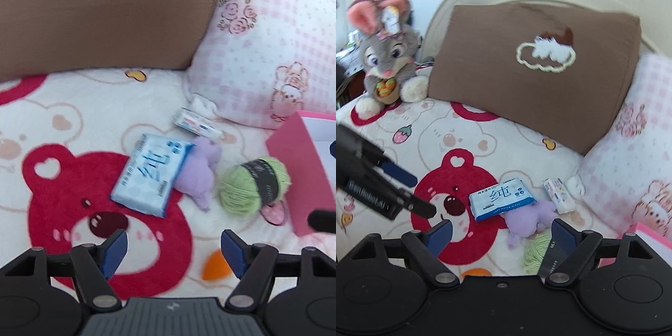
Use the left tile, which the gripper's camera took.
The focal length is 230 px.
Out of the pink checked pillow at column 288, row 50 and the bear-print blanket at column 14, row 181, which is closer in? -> bear-print blanket
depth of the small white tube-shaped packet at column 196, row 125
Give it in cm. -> 36.9
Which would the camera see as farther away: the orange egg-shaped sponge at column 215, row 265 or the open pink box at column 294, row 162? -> open pink box
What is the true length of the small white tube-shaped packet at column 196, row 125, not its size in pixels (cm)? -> 8.3
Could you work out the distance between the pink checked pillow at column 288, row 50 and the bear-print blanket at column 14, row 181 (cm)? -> 52.4
